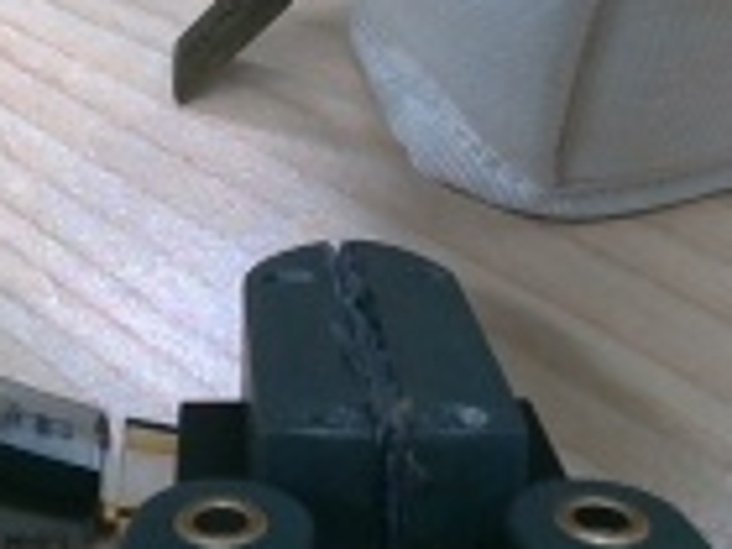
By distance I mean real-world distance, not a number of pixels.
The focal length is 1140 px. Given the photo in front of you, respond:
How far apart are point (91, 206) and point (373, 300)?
5.2 cm

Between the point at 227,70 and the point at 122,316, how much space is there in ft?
0.116

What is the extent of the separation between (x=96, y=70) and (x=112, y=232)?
25 millimetres

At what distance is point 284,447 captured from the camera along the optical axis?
73mm

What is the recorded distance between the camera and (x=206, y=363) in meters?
0.117

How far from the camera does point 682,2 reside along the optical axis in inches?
3.44

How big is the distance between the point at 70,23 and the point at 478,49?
6.6 cm

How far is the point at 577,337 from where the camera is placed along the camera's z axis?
0.117 metres

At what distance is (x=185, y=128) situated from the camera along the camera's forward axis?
13.3 cm

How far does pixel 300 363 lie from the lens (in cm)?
8.1

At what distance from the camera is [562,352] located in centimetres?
11.6

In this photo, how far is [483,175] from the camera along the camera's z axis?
0.119m

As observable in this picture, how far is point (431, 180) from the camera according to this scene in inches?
5.03

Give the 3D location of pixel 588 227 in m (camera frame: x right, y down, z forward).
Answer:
(0.023, -0.005, 0.124)

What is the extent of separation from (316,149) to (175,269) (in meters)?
0.022

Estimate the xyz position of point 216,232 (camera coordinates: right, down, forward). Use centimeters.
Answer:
(-1.7, -0.5, 12.5)

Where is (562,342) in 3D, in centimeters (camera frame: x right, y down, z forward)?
(1.9, 0.7, 11.7)
